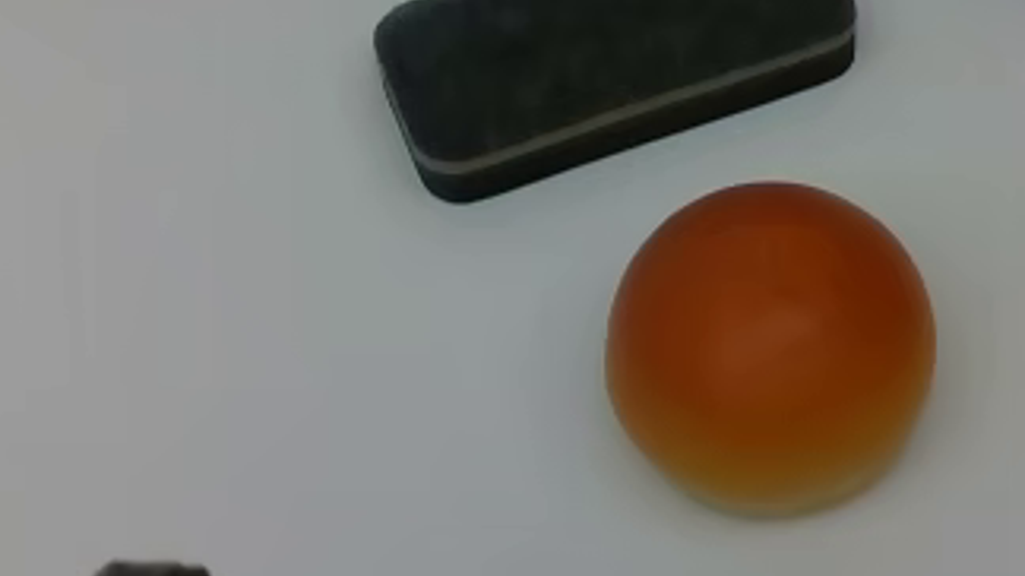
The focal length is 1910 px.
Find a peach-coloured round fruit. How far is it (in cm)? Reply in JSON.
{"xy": [770, 343], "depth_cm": 33.8}
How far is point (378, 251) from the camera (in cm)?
40.4
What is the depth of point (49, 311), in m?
0.393
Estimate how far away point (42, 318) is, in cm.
39.2
